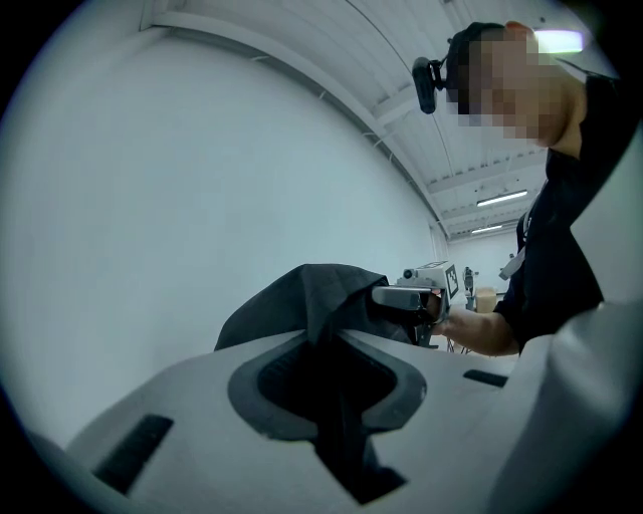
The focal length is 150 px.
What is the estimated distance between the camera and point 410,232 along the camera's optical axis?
1.496 m

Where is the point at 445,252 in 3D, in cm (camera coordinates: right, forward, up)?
(263.9, 270.4, 6.5)

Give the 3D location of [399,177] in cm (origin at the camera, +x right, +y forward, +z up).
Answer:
(95.2, 162.1, 96.7)

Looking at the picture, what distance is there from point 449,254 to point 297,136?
13.708 feet

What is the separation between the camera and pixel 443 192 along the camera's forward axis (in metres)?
1.917

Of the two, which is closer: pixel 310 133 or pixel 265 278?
pixel 265 278

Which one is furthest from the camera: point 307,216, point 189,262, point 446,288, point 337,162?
point 337,162

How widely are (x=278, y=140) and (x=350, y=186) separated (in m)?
0.527

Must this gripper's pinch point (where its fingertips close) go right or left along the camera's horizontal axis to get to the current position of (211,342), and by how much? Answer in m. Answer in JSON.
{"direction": "left", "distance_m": 0.321}

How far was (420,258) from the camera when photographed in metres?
1.585

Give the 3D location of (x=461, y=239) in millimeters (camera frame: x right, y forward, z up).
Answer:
(3455, 2945, 399)

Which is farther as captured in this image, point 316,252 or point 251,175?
point 316,252

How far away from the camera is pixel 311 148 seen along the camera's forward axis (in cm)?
76.9

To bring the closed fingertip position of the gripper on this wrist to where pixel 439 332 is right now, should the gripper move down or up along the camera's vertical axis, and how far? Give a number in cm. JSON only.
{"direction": "down", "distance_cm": 9.5}

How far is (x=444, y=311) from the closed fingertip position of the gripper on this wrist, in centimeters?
23.3

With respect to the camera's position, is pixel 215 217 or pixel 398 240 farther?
pixel 398 240

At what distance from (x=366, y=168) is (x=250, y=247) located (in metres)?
1.144

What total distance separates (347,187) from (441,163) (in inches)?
69.40

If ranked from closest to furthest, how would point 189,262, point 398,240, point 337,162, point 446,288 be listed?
point 446,288, point 189,262, point 337,162, point 398,240

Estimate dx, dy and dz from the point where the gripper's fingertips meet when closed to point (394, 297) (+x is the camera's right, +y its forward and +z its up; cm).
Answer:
(9.1, 8.2, -0.5)

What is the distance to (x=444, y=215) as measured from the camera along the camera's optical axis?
2597 mm

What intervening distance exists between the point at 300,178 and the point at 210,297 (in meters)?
0.620

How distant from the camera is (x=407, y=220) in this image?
1.499 m

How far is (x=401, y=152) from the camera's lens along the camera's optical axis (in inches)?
55.69

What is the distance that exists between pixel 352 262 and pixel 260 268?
1.648 ft

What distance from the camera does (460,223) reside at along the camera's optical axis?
2693 mm

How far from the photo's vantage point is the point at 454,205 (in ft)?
7.550
